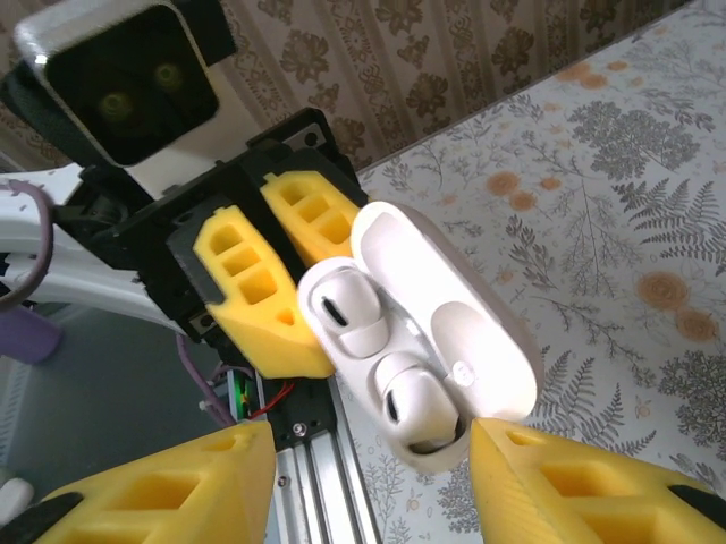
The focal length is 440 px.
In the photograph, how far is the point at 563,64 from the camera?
0.702 meters

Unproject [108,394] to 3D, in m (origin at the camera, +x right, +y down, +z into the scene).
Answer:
(-0.343, 0.164, 0.583)

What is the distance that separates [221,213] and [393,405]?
0.090 meters

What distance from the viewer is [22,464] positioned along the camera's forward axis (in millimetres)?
570

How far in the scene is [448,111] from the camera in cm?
70.8

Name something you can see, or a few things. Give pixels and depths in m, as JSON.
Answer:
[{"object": "lid", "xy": [459, 312], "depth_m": 0.098}]

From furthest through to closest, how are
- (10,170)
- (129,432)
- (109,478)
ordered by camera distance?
1. (10,170)
2. (129,432)
3. (109,478)

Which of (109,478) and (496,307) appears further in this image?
(496,307)

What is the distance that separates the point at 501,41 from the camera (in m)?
0.648

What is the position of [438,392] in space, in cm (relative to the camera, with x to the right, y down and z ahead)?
(1.6, 2.7, 9.8)

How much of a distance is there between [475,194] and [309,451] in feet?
1.163

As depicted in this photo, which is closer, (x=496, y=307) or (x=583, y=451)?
(x=583, y=451)

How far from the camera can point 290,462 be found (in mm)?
438

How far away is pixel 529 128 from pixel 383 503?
0.482 meters

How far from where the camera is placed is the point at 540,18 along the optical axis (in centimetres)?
63.9

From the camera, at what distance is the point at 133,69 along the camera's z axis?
129 mm

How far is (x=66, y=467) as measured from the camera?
1.773ft

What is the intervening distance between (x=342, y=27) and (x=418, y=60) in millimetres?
123
